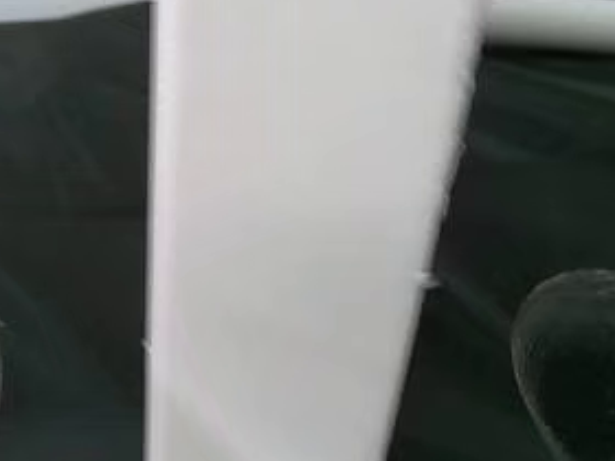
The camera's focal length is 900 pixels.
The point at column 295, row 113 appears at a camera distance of 9.4 centimetres.
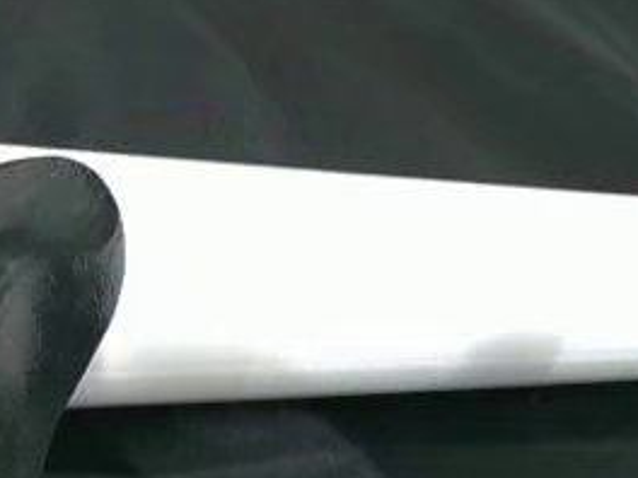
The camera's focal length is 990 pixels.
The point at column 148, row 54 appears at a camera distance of 21.5 centimetres.
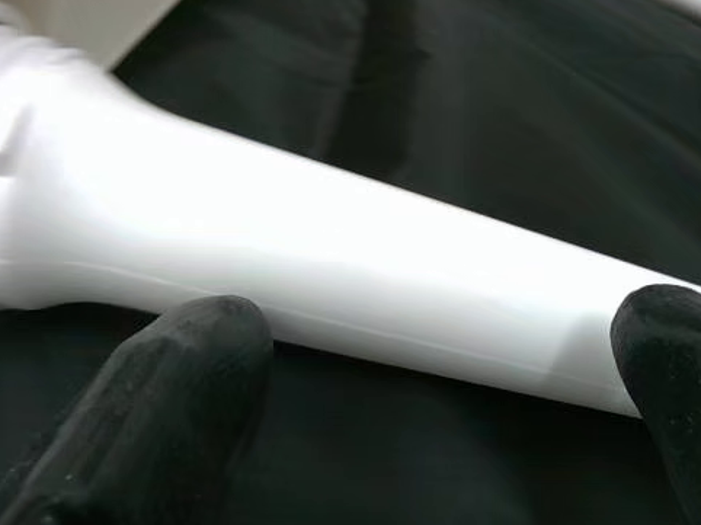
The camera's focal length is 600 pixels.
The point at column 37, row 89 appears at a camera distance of 9.5 centimetres.
